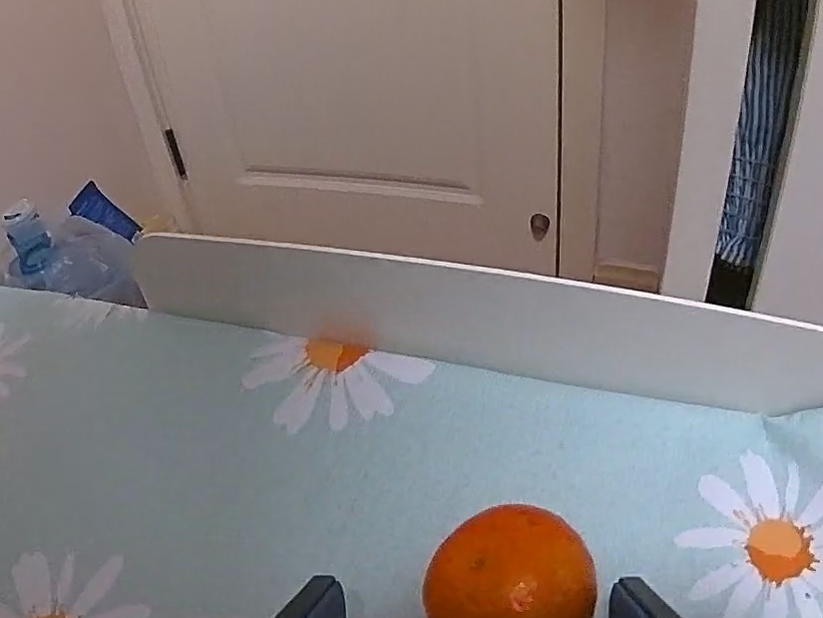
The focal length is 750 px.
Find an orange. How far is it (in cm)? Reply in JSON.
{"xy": [509, 588], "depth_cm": 15.4}
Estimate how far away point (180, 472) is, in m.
0.214
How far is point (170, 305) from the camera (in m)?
0.252
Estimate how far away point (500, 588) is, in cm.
15.4
